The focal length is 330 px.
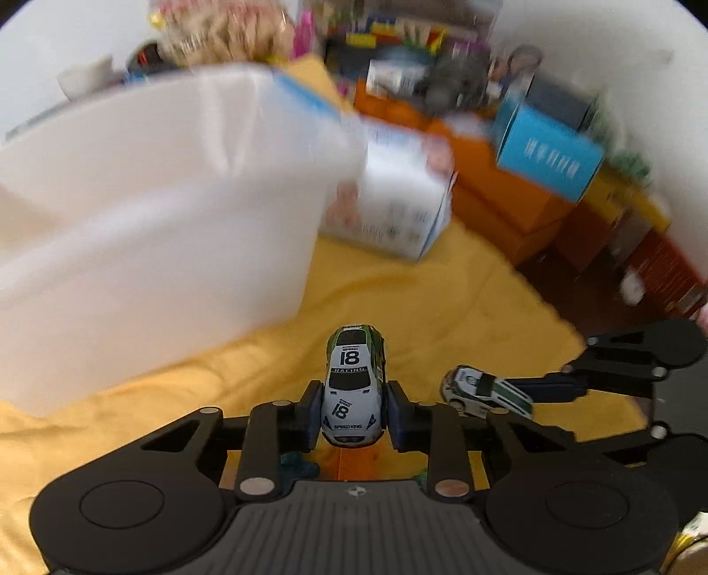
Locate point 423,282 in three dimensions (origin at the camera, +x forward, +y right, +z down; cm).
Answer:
(27.9, 6.0, -2.6)

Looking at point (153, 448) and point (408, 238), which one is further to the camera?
point (408, 238)

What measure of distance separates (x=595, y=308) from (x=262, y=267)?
0.386 m

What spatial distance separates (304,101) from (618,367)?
0.236 meters

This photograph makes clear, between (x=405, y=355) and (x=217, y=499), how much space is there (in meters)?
0.192

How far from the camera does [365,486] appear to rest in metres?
0.061

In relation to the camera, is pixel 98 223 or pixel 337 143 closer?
pixel 98 223

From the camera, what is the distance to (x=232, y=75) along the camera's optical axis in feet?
0.641

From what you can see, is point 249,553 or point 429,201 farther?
point 429,201

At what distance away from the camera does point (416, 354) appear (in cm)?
23.6

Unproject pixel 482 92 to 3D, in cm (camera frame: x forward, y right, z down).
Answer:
(33.3, 16.7, -28.6)

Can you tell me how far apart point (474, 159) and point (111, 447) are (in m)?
0.400

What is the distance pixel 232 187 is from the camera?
10.9 cm

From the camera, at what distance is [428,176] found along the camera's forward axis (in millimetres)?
236

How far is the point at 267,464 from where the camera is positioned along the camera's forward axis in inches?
2.69

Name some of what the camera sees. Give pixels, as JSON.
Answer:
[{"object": "snack bag", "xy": [221, 31]}]

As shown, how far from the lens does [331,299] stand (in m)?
0.255

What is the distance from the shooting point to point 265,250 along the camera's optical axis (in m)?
0.164
